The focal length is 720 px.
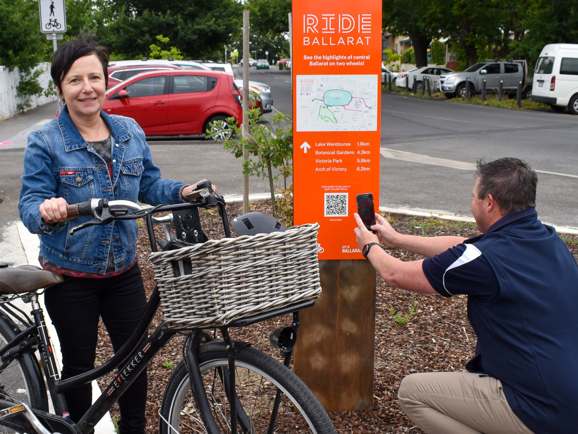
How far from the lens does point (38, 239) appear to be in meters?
7.15

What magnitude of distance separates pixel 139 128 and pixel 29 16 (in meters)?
20.9

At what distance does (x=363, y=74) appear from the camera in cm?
337

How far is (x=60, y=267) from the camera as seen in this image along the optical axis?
2.83m

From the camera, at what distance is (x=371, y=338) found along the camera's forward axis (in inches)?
142

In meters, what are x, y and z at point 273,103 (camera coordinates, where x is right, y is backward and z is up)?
(-0.61, -27.52, 4.27)

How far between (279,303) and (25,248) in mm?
5174

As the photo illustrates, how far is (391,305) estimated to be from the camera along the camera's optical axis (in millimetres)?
5257

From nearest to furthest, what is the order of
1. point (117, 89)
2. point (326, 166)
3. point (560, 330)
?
point (560, 330)
point (326, 166)
point (117, 89)

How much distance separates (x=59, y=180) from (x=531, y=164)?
1138 cm

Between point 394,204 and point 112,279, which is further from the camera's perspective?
point 394,204

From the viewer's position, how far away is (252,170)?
6635 millimetres

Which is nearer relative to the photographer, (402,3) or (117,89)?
(117,89)

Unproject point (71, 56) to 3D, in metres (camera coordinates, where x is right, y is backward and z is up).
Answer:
(-0.85, -2.79, 0.62)

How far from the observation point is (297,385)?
7.45 feet

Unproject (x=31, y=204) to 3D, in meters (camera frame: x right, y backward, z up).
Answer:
(-0.93, -2.56, 0.04)

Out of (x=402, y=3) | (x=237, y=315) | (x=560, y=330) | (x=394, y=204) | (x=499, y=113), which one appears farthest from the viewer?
(x=402, y=3)

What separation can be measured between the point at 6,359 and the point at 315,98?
1.78 metres

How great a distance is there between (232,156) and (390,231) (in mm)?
10220

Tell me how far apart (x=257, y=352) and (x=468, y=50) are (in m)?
40.1

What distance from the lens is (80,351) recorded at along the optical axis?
2.92m

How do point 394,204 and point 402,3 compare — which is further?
point 402,3

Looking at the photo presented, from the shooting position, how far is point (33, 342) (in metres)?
2.83
